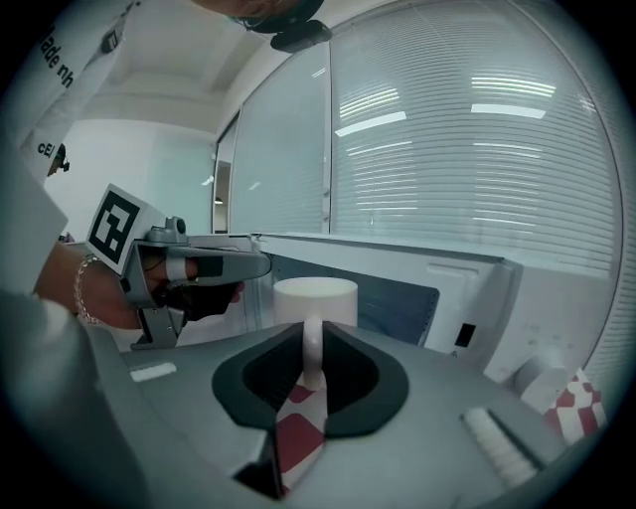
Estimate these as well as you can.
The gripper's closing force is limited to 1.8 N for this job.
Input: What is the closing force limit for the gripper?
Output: 1.8 N
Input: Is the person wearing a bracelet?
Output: Yes, on the wrist.
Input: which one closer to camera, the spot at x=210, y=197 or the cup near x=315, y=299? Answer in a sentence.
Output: The nearer one is the cup near x=315, y=299.
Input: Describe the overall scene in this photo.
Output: A wide-angle view from a gripper shows a white mug straight ahead, with an open white appliance-like door behind it. On the left, a person in a white top holds a grey device with a black-and-white marker cube on it. Behind them are large glass panels with horizontal blinds and reflections of ceiling lights.
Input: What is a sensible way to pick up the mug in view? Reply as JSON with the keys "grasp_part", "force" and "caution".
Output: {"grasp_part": "handle", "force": "gentle but firm", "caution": "keep it upright and avoid knocking it against nearby surfaces"}
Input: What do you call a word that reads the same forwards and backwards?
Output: A palindrome
